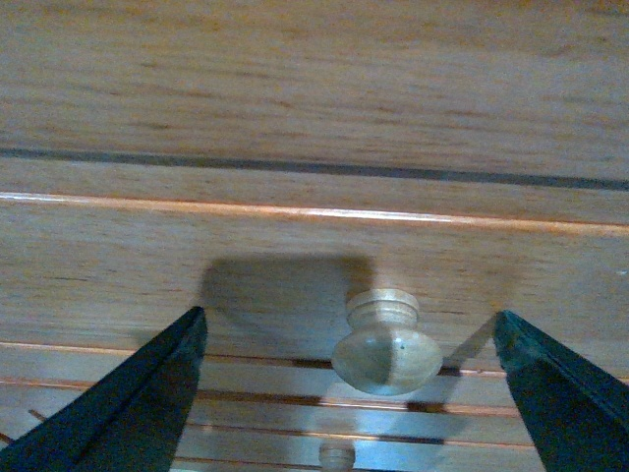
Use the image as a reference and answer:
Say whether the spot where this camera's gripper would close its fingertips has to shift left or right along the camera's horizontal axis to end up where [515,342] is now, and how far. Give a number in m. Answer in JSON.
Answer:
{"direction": "right", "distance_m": 0.039}

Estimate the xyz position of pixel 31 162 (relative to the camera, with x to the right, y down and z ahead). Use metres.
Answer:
(-0.050, -0.014, 0.069)

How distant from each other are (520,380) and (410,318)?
0.099 ft

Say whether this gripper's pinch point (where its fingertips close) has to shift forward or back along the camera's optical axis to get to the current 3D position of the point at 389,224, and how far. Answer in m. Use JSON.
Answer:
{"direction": "back", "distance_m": 0.026}

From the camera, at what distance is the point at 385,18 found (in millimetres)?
52

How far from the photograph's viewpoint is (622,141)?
62mm

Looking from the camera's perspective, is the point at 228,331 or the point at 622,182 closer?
the point at 622,182

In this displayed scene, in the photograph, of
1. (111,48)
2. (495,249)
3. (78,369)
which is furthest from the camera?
(78,369)

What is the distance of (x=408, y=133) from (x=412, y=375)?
5.1 cm

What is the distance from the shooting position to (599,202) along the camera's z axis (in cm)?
7.0

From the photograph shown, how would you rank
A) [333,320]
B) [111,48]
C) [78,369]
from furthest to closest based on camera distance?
[78,369]
[333,320]
[111,48]

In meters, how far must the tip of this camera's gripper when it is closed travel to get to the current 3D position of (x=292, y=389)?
0.056

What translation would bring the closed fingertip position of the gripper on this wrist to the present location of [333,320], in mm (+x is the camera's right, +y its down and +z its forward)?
(-4, -1, 0)

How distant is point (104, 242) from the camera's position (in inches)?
3.26

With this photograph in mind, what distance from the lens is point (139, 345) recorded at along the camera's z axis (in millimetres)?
120

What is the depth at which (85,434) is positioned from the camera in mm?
61

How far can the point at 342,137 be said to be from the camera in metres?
0.063

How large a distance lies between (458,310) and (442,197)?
3.8cm

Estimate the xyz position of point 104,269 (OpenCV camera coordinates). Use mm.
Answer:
(-49, 7, 90)

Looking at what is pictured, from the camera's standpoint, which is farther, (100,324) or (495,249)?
(100,324)

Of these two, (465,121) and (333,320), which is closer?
(465,121)

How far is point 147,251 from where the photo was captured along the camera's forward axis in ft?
0.277

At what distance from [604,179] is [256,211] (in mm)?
62

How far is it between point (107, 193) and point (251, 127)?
32mm

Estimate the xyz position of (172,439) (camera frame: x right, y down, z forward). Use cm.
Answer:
(-3.1, 4.3, 8.4)

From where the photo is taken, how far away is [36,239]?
8.3 centimetres
